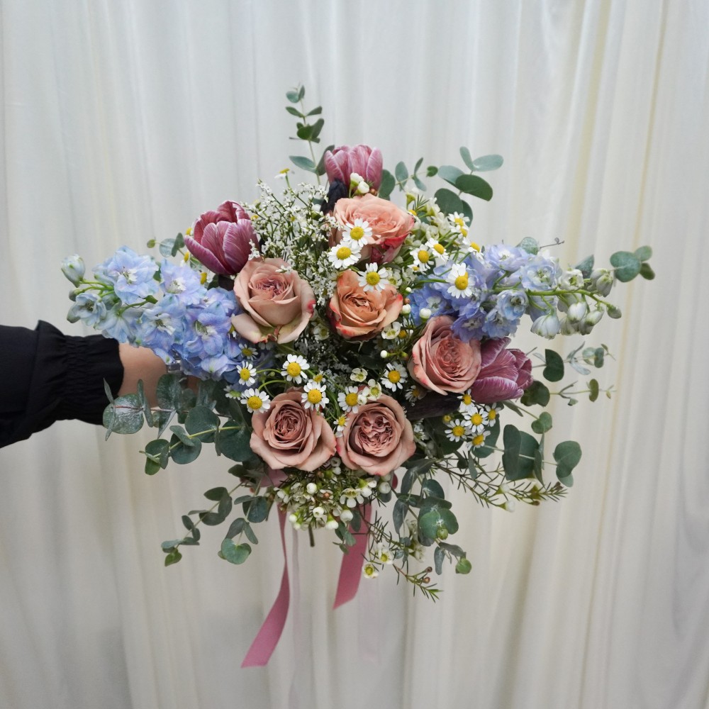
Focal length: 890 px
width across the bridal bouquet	357 millimetres
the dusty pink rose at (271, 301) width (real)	56 millimetres
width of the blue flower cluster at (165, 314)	58 millimetres
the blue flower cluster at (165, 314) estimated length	122 millimetres
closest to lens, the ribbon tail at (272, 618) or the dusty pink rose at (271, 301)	The dusty pink rose
